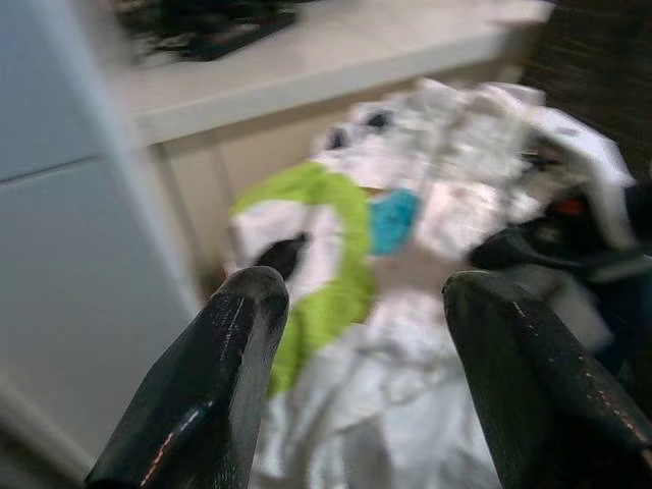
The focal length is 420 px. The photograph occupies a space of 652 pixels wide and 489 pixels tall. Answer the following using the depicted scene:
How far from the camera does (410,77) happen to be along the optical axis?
57.9cm

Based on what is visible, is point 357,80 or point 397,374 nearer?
point 397,374

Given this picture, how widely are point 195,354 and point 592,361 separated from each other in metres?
0.061

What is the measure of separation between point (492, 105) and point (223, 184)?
335 millimetres

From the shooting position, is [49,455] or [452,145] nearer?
[49,455]

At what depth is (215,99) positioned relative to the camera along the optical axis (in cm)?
46.5

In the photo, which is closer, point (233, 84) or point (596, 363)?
point (596, 363)

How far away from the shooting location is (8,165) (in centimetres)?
20.1

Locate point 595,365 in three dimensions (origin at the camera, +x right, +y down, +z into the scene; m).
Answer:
(0.040, 0.018, 0.062)

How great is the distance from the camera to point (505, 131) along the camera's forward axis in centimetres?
43.0

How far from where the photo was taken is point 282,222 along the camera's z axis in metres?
0.400

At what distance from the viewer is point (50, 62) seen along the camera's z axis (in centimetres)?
18.6

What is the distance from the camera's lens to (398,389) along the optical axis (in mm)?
271

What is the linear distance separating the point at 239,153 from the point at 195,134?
0.200ft

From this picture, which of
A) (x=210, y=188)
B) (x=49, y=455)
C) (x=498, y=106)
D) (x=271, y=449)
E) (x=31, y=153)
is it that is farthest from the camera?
(x=210, y=188)

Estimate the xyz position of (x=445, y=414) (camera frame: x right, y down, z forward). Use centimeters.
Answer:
(7.5, 10.7, 26.3)

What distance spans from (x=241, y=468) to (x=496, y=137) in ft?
1.434

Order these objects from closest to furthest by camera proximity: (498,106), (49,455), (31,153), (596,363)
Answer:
(596,363), (31,153), (49,455), (498,106)

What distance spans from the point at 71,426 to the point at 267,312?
1.071 feet

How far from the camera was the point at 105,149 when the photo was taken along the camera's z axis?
219 millimetres

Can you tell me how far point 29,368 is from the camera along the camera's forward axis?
0.270m

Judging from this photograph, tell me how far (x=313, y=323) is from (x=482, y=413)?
0.236 m

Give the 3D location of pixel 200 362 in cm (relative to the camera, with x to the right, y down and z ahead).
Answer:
(-1.9, 1.8, 6.2)
